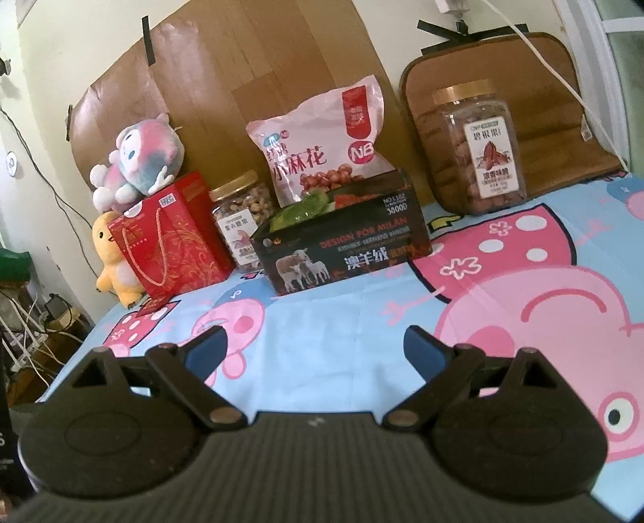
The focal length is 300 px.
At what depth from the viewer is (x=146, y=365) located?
0.251 feet

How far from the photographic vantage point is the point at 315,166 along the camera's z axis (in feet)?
1.466

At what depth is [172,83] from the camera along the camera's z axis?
1.539 feet

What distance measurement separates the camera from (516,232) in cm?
27.9

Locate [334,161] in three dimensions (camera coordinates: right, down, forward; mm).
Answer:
(31, -146, 438)

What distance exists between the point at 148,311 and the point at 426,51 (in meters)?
0.692

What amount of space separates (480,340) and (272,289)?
0.929 ft

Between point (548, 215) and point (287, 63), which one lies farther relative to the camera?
point (287, 63)

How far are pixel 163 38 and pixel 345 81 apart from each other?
379 mm

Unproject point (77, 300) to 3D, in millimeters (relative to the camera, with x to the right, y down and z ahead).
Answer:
(-678, 123, 656)

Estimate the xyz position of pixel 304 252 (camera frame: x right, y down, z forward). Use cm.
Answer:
(-1.1, -0.5, 34.7)

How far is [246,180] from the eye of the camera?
45.9 centimetres

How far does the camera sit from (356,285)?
330 mm

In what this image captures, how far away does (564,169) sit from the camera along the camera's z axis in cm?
33.4

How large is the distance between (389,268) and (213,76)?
1.500 ft

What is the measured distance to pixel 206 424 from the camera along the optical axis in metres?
0.053

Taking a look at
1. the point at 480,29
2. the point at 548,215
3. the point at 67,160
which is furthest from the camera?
the point at 67,160

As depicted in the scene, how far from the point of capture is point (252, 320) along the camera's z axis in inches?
13.84

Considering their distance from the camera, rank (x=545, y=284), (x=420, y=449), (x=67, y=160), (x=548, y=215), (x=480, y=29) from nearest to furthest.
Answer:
(x=420, y=449)
(x=545, y=284)
(x=548, y=215)
(x=480, y=29)
(x=67, y=160)

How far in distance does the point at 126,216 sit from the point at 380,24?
0.565 meters

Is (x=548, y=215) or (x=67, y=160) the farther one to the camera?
(x=67, y=160)

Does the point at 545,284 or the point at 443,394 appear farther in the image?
the point at 545,284

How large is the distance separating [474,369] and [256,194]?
43.9cm
